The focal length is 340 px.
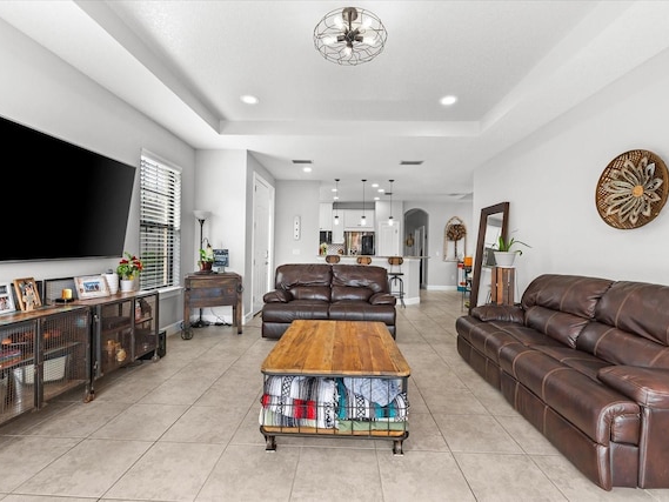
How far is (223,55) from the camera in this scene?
3067mm

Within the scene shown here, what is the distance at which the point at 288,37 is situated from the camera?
276 cm

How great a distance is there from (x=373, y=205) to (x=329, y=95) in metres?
7.14

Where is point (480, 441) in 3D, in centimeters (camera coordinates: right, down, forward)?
(95, 123, 215)

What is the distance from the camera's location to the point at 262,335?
4.50 m

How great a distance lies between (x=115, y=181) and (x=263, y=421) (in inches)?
111

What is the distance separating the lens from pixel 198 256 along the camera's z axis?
529 cm

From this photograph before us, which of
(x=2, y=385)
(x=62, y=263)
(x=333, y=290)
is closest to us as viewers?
(x=2, y=385)

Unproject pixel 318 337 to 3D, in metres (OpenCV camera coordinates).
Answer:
(-0.13, 0.70, 2.72)

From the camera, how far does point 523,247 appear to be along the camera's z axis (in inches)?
178

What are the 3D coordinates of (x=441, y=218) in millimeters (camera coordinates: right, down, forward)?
(3394, -1041, 10564)

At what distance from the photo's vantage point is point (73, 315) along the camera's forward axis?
258cm

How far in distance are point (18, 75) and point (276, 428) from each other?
308 cm

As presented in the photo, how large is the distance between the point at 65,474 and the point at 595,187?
4591mm

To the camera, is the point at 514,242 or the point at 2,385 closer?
the point at 2,385

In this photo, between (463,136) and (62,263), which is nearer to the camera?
(62,263)

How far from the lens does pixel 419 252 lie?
11637 millimetres

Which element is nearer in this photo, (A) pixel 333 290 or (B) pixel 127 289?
(B) pixel 127 289

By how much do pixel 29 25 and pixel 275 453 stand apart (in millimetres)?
3332

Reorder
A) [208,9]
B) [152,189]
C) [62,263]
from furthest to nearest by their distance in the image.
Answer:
[152,189], [62,263], [208,9]

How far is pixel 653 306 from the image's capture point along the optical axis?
2200 mm

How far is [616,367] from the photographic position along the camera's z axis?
184 centimetres

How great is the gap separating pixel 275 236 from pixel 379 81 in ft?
15.7
